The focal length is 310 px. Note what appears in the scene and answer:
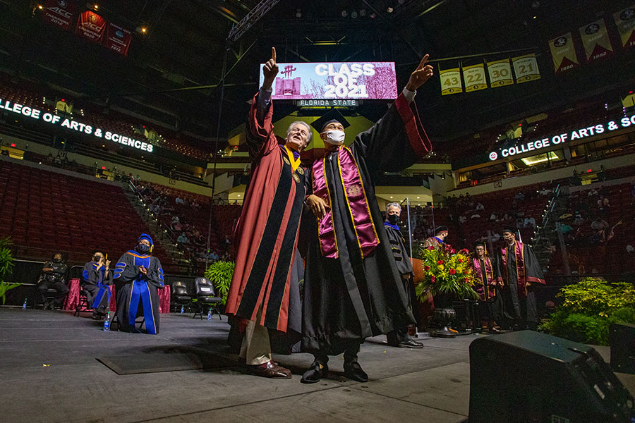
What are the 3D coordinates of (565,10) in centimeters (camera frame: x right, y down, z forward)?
(1142, -927, 1442)

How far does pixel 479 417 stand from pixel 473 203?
71.4 ft

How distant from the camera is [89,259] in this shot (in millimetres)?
9992

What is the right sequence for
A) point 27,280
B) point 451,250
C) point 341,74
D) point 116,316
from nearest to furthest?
point 116,316 < point 451,250 < point 27,280 < point 341,74

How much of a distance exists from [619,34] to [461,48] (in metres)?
6.52

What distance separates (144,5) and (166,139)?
1056 centimetres

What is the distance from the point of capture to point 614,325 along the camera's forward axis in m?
2.30

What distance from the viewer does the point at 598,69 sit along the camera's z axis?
59.1 feet

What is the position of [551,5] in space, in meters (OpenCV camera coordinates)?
(10.47, -9.24, 14.02)

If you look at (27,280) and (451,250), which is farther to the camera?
(27,280)

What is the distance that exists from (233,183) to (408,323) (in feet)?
72.6

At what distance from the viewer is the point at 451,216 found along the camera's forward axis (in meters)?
19.8

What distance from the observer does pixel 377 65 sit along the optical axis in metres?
13.1

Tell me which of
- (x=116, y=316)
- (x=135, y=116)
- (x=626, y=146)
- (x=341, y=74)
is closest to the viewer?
(x=116, y=316)

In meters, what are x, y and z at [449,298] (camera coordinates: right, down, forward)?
(2.19, 1.44, 5.18)

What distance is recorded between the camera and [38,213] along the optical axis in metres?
11.3

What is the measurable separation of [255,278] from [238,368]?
0.68 metres

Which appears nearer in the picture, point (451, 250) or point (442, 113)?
point (451, 250)

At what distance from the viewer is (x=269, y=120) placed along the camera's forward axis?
7.39 ft

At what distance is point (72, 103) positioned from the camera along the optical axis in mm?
19156

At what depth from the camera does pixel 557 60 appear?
12766 millimetres

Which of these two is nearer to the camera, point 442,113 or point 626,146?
point 626,146

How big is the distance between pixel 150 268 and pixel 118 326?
883mm
